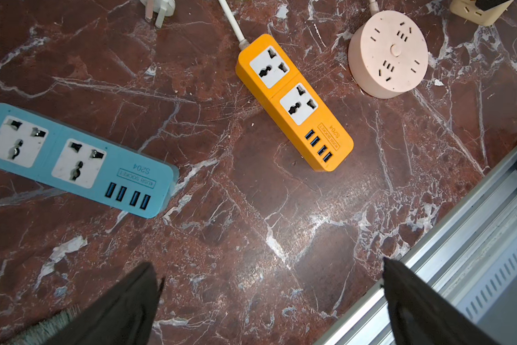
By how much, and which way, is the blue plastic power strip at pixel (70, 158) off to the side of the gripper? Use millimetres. left: 176
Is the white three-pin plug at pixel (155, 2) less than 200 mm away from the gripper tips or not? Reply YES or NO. NO
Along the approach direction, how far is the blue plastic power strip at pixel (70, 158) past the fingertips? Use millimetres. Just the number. 114
